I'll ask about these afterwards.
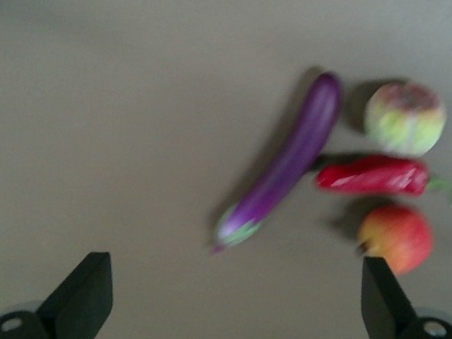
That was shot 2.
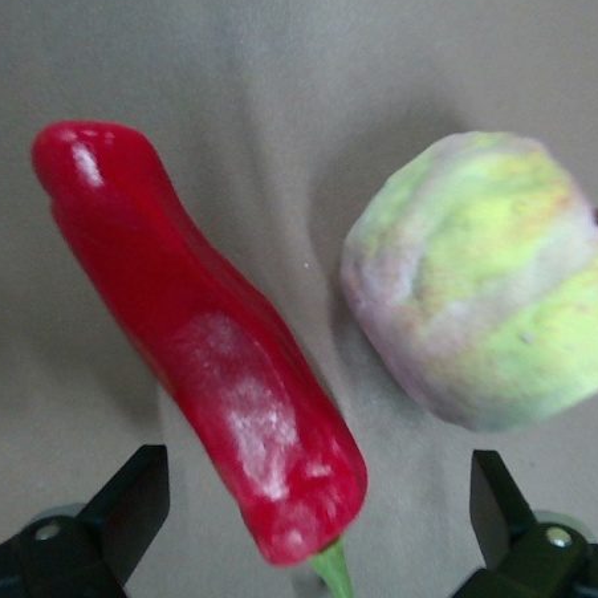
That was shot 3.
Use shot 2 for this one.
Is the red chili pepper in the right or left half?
Right
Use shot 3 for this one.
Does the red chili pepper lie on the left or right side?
Left
